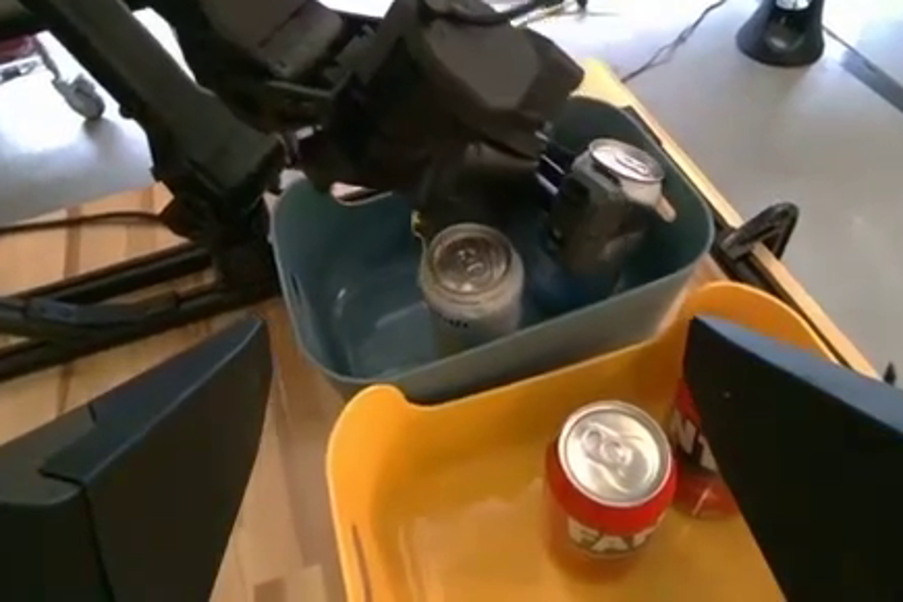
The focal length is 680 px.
Tapping the red can at pixel x=704, y=499 on its right edge sends it which way, away from the centre or toward the centre of the image?
toward the centre
If x were measured rightward from the left edge, which of the red can at pixel x=704, y=499 and the image centre would have the higher x, the centre or the object?
the object
